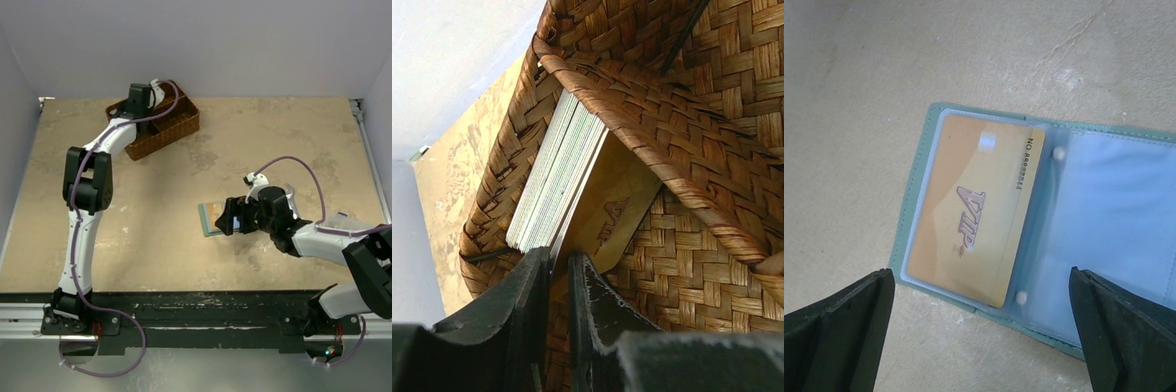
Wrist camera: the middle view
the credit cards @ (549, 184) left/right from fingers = 0.4 centimetres left
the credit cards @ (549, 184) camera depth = 14.1 centimetres
